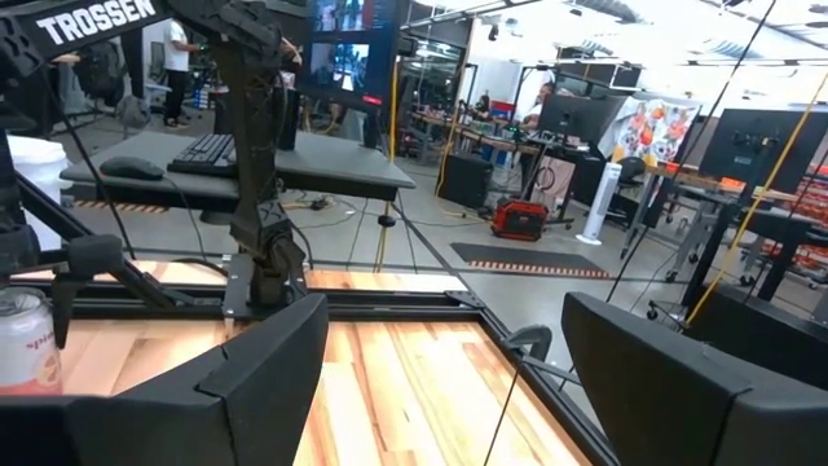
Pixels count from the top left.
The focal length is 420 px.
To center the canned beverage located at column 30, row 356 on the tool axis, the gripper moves 0.340 m left and 0.168 m down.
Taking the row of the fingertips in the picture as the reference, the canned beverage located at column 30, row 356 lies below it.
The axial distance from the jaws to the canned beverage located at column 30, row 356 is 0.204 m.
